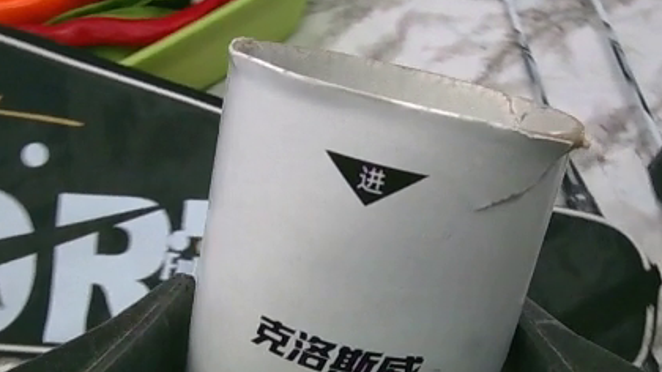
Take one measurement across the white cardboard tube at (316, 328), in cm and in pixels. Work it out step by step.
Real size ≈ 5.6 cm
Opposite edges: (195, 310), (505, 356)
Apparent size = sqrt((505 - 195)^2 + (356 - 310)^2) = 313 px
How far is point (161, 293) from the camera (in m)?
0.134
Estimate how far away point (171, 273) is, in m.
0.410
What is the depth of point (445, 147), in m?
0.086
